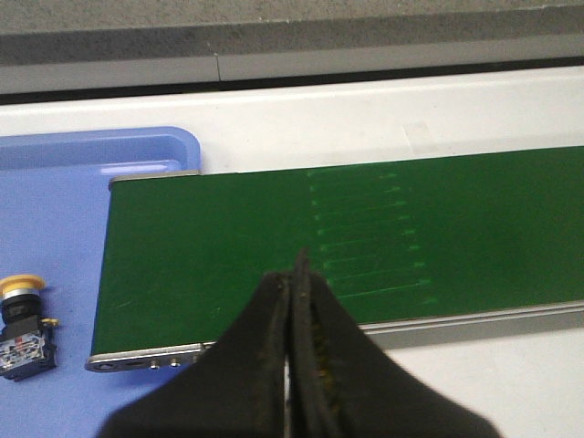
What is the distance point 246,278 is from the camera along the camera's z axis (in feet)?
1.128

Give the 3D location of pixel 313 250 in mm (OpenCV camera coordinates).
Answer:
(17, 42, 359)

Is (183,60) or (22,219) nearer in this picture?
(22,219)

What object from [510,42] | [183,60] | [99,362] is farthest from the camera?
[510,42]

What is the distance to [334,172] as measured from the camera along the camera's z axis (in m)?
0.403

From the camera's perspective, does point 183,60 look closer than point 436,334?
No

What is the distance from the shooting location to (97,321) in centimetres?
32.2

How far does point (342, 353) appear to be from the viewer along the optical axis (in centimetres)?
7.6

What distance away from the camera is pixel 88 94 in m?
0.535

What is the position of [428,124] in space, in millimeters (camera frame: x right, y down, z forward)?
(160, -87, 528)

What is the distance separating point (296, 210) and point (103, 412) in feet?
0.710

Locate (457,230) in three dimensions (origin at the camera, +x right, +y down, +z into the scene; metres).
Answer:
(0.137, 0.026, 0.374)

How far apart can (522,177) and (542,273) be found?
3.71 inches

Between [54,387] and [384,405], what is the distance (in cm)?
37.7

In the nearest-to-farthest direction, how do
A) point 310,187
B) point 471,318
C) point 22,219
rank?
point 471,318, point 310,187, point 22,219

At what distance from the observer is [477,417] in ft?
0.198

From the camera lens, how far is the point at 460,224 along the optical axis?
1.236 feet

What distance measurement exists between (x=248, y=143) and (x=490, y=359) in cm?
31.9

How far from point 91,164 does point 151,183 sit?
0.126m

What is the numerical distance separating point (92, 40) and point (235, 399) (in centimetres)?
48.9

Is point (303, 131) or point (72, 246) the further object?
point (303, 131)

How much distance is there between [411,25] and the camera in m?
0.502

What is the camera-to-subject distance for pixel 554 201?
39.1 cm
